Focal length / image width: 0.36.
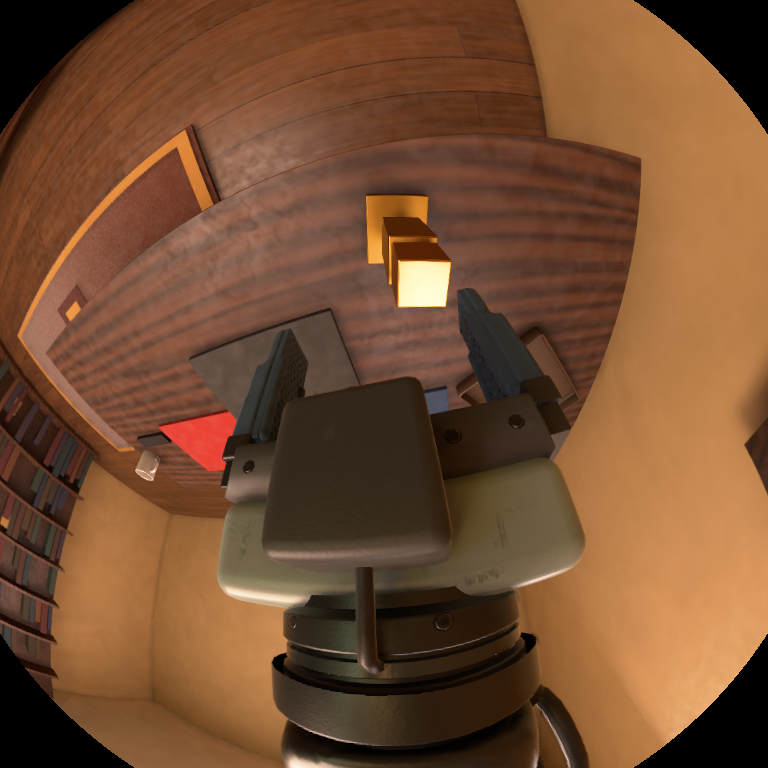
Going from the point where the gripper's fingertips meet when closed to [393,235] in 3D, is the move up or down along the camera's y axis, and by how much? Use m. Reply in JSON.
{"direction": "up", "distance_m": 0.111}

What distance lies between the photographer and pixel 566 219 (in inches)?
14.09

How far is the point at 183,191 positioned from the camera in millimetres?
578

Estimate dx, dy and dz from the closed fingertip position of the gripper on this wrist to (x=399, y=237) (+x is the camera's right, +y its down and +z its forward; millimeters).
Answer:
(19, -109, 86)

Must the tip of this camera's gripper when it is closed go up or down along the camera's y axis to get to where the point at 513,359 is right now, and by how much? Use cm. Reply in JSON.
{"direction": "down", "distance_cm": 2.3}

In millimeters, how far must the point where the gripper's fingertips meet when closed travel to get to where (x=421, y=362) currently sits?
435

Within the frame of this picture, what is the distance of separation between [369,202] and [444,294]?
220 mm

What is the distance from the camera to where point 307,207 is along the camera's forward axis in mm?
346

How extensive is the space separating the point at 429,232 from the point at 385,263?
0.07 meters

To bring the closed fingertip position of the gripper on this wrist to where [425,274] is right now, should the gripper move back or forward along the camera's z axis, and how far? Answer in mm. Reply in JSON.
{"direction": "forward", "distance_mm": 56}

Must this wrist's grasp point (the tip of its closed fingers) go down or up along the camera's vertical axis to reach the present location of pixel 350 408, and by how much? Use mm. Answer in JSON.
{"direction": "down", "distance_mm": 37}

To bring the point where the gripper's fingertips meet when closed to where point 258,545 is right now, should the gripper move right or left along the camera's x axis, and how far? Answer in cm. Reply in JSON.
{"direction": "left", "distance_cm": 2.7}

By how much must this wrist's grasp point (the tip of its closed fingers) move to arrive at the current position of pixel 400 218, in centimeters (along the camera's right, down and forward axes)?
(2.5, -17.8, 15.3)

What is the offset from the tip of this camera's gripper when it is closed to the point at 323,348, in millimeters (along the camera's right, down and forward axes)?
(-112, -36, 364)

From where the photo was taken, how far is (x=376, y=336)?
528 millimetres

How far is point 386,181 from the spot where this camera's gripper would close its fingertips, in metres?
0.32

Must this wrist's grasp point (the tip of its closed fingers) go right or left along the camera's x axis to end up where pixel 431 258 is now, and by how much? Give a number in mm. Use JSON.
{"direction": "right", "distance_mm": 42}

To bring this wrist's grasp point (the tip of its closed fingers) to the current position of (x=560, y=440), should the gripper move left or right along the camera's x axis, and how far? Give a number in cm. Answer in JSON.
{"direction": "right", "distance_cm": 6.1}

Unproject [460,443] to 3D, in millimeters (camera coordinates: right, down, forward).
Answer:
(19, 15, 67)
